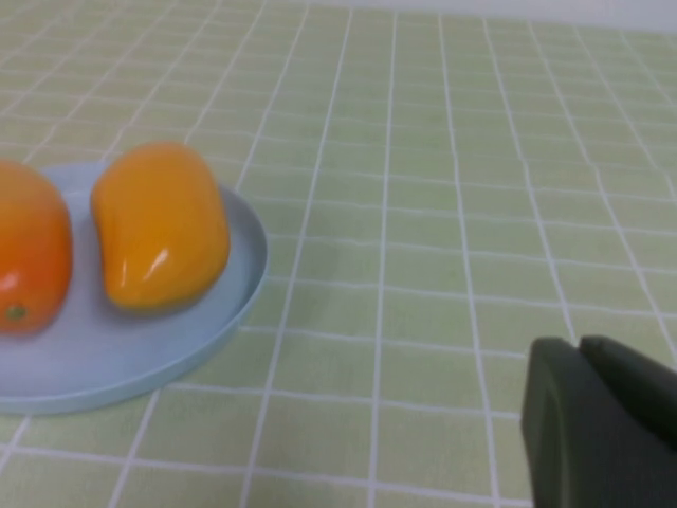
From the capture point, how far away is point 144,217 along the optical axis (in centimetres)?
30.2

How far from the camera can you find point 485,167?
47.0 centimetres

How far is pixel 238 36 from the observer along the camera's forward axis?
0.648 metres

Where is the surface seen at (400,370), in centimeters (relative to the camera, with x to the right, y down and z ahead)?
(3.1, 5.0, 31.3)

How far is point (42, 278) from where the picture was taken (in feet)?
0.943

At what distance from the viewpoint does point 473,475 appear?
0.270 meters

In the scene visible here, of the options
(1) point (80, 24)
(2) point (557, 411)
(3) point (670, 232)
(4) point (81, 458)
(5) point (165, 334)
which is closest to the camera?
(2) point (557, 411)

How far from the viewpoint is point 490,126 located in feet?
1.713

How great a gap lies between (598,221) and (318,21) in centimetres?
40.7

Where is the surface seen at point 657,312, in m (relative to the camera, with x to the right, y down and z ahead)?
(0.176, 0.025, 0.356)

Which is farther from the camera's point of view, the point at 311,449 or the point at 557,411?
the point at 311,449

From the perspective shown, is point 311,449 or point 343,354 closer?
point 311,449

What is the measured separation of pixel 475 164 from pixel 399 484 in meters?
0.275

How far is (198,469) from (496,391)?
5.55 inches

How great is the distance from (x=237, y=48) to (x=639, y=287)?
1.414 ft

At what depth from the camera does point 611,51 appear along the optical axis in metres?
0.667

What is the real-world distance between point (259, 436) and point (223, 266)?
90mm

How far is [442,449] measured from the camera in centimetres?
27.9

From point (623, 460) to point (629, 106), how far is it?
562 mm

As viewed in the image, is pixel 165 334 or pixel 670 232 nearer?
pixel 165 334

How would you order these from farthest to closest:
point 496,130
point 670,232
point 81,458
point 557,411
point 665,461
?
1. point 496,130
2. point 670,232
3. point 81,458
4. point 557,411
5. point 665,461

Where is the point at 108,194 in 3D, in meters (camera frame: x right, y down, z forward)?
(-0.113, -0.036, 0.319)

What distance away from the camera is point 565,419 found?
91 mm
